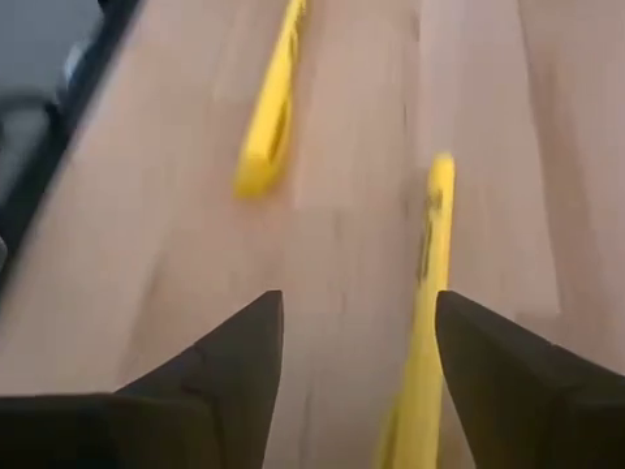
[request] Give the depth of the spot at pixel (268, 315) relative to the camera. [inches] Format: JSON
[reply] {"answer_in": 3.4}
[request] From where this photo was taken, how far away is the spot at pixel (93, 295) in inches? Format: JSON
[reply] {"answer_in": 6.0}
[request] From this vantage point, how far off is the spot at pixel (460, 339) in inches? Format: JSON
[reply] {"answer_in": 3.5}
